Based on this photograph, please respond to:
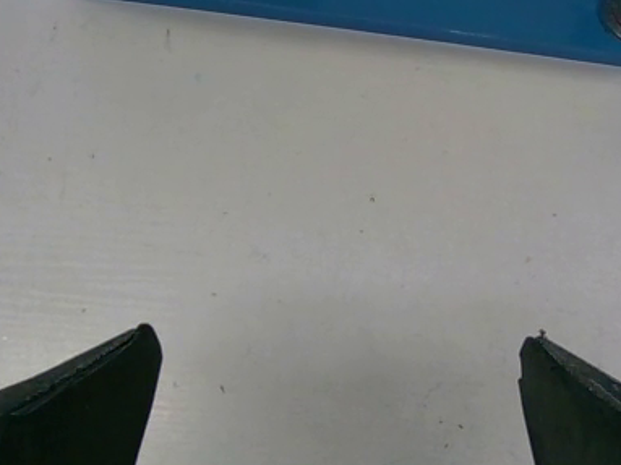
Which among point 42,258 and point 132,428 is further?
point 42,258

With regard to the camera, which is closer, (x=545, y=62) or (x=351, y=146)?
(x=351, y=146)

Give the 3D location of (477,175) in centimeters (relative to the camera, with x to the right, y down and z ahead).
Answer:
(10.8, -3.6, 40.5)

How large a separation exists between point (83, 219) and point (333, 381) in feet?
0.517

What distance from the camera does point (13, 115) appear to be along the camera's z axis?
1.198ft

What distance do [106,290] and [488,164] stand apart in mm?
246

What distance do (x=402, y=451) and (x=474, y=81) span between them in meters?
0.255

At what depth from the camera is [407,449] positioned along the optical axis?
324 millimetres

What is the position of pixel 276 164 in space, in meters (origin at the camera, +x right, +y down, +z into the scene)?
(-0.019, -0.040, 0.382)

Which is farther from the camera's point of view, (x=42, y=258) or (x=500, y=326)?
(x=500, y=326)

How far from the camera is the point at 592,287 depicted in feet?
1.264

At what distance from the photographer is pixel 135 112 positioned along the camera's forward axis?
1.244 feet

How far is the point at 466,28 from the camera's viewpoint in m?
0.444

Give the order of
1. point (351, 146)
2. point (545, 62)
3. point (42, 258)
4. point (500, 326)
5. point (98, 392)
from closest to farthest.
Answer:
1. point (98, 392)
2. point (42, 258)
3. point (500, 326)
4. point (351, 146)
5. point (545, 62)

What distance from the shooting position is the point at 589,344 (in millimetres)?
368

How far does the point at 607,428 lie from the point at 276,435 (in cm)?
24.3

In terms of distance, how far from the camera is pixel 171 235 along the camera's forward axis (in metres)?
0.351

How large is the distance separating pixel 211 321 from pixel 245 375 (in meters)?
0.033

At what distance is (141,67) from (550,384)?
0.336 m

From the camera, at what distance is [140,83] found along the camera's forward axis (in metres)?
0.388

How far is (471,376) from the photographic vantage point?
0.346 metres

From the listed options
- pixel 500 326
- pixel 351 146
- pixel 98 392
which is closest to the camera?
pixel 98 392

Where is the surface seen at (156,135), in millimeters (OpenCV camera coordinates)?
(-87, -55, 376)
